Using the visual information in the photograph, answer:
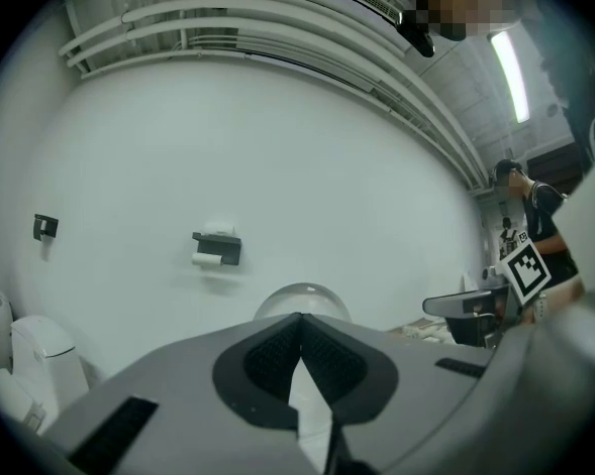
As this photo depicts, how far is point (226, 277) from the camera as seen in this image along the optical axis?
0.549 metres

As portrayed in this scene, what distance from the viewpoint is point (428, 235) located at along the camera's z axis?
1035 mm

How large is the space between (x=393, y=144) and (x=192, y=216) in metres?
1.569

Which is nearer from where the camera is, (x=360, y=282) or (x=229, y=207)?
(x=229, y=207)

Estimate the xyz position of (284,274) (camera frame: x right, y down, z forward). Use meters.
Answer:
(-0.055, 0.156, 0.621)

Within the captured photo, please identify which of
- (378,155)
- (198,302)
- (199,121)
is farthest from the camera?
(378,155)

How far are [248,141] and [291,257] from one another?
605 millimetres

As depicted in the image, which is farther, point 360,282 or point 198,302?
point 360,282

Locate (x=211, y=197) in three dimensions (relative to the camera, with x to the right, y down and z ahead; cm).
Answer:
(-35.6, -17.0, 57.8)

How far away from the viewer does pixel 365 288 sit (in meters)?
0.739

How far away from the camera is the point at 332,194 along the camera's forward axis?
769 millimetres

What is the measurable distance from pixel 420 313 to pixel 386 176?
1.036 m

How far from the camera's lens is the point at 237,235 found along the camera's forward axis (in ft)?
1.937

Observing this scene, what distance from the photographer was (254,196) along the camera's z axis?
25.08 inches

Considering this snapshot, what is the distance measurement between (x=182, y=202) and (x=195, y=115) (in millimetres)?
517

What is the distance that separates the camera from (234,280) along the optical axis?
0.557m

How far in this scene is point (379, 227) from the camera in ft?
2.757

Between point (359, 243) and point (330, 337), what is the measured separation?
76.1 cm

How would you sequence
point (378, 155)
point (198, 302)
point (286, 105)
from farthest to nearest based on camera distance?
point (378, 155) > point (286, 105) > point (198, 302)

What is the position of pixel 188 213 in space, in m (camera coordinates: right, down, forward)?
(-0.439, -0.100, 0.538)

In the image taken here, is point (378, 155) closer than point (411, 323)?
No

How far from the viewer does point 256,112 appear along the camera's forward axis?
2.341 ft

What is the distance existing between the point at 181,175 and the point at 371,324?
118.6 cm
